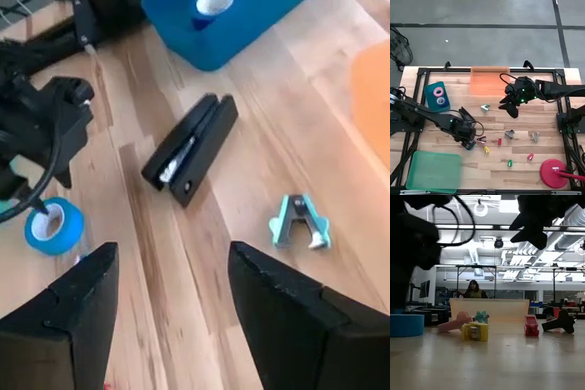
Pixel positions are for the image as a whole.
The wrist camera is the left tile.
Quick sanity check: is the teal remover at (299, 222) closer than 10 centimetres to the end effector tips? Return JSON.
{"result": false}
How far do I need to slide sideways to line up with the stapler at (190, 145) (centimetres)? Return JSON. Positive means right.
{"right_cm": 3.5}
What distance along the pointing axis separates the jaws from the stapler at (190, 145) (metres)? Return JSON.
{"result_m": 0.258}
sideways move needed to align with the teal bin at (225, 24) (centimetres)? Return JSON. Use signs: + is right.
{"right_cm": 7.6}
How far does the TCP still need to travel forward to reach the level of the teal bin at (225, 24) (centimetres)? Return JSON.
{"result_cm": 32.4}
